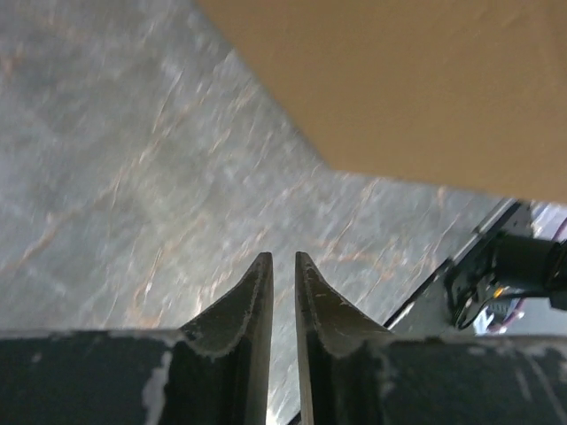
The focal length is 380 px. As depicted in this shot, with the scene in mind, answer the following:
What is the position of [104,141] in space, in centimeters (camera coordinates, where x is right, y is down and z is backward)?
(-9.0, -3.6, -19.2)

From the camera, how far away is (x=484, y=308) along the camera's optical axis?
0.441m

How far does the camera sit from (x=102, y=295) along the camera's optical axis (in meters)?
0.198

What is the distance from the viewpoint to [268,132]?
249 mm

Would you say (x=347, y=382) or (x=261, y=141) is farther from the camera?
(x=261, y=141)

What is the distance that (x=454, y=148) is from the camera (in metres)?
0.176

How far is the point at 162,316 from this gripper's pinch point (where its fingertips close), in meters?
0.105

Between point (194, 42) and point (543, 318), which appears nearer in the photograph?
point (194, 42)

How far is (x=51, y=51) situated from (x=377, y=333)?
18.7 cm

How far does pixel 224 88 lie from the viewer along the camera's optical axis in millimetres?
227

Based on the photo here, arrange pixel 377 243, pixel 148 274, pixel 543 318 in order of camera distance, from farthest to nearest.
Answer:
pixel 543 318
pixel 377 243
pixel 148 274

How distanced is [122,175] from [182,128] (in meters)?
0.042

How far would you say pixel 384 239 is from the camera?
1.085 feet

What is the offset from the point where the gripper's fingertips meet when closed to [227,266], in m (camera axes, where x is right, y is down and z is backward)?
(-0.035, 0.015, -0.091)

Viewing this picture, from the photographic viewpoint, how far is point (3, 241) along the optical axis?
171mm

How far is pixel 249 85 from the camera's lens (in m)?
0.237

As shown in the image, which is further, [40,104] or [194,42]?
[194,42]

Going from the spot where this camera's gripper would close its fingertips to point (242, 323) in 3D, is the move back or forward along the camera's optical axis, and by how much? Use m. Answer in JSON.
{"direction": "back", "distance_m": 0.068}

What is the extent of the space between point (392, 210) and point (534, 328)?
392mm

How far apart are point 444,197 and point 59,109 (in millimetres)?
336

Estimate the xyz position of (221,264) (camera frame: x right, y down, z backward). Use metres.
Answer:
(-0.039, 0.032, -0.238)

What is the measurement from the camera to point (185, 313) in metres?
0.227

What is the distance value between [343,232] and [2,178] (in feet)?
0.713

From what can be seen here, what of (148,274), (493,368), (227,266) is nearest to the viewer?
(493,368)

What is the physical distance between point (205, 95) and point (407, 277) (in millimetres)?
246

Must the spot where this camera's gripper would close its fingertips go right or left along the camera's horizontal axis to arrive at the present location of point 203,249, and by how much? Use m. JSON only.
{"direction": "left", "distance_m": 0.048}

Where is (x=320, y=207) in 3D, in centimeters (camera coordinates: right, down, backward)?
(2.7, -0.4, -28.2)
